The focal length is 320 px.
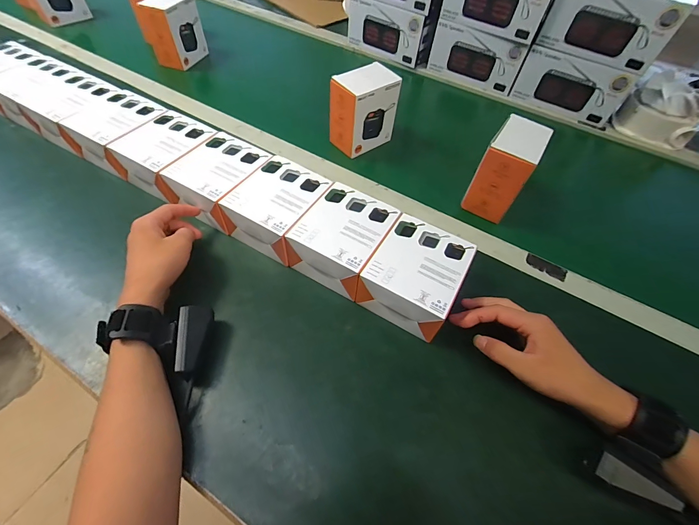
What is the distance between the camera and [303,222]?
37.8 centimetres

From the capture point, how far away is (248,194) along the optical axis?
15.71 inches

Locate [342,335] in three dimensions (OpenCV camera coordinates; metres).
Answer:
(-0.008, 0.083, 0.367)

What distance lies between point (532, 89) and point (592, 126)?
0.460 ft

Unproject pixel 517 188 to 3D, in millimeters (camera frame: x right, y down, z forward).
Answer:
(225, -99, 429)

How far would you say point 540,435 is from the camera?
30.8 centimetres

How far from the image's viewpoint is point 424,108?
810 millimetres

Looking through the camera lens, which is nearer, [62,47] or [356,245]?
[356,245]

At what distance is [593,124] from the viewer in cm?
64.5

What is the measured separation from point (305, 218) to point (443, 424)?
0.267 m

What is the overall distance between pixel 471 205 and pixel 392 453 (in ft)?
1.173

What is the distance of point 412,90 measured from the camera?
0.777 meters

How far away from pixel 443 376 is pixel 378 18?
0.760 m

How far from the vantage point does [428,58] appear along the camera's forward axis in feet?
2.373

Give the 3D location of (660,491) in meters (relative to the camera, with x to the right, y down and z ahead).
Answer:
(0.250, 0.184, 0.258)

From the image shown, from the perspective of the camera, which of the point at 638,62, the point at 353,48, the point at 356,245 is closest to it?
the point at 356,245

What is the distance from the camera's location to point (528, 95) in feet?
2.202

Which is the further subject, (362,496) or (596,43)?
(596,43)

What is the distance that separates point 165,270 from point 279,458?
0.709ft

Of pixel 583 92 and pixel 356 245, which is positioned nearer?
pixel 356 245

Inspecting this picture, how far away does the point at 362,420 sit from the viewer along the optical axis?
1.043 feet

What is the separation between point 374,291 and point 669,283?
476 mm

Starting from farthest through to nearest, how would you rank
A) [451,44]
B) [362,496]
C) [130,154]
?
[451,44], [130,154], [362,496]
